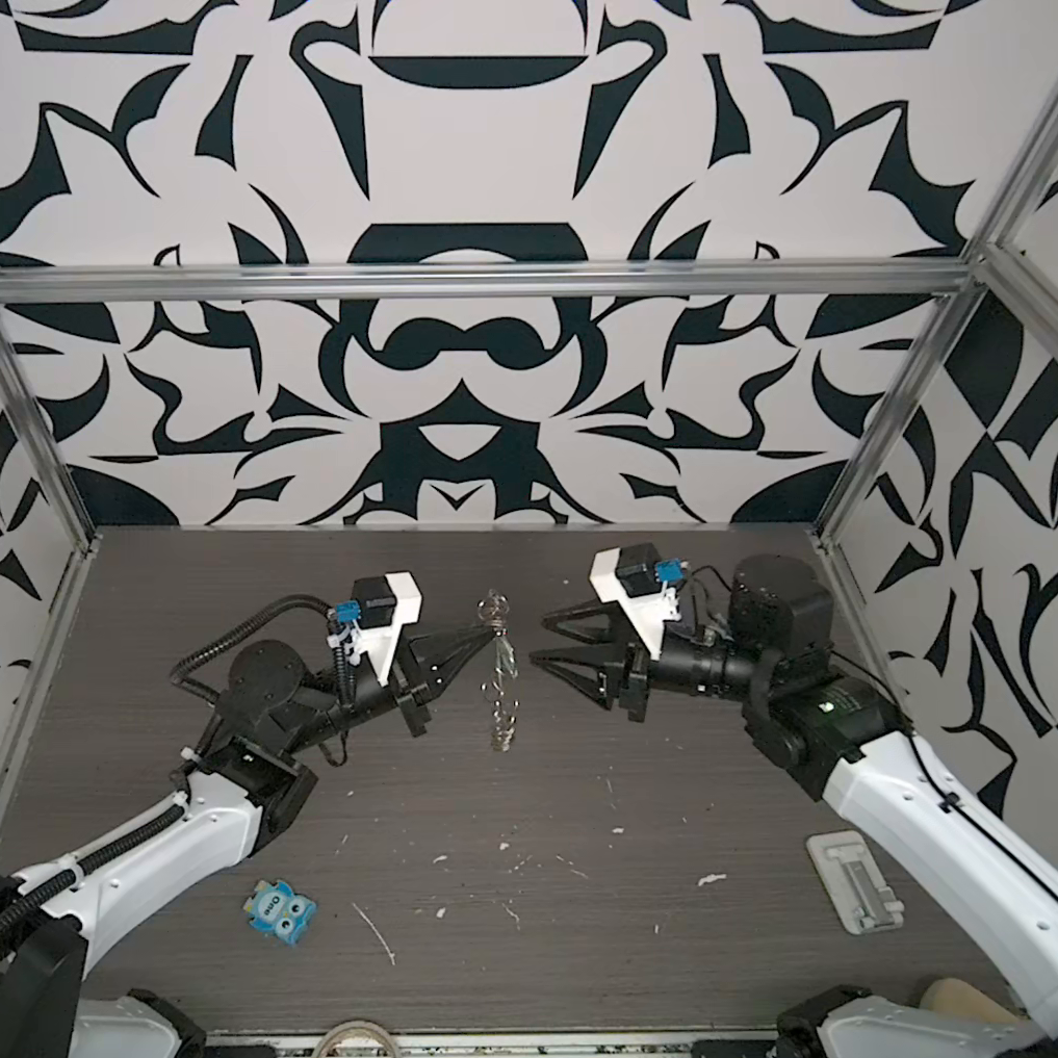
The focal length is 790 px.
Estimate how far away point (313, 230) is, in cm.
91.7
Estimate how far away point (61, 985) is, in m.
0.434
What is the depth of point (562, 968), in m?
0.829
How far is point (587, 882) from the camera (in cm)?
88.7
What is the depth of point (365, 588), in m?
0.601
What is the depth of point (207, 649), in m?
0.505
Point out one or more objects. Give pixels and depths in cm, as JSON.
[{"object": "blue owl eraser", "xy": [277, 908], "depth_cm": 85.0}]
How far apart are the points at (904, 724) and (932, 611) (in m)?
0.582
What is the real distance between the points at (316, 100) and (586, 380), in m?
0.474
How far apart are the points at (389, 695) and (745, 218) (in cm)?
71.4
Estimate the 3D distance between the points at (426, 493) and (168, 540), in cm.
41.6
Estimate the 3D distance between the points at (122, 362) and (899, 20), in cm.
94.0
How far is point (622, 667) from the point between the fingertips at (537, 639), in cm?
9.4
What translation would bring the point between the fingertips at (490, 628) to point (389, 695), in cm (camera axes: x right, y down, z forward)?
-8.6, 5.4, -3.1
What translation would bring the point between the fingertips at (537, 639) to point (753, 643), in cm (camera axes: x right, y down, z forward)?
14.6, -0.1, -10.6
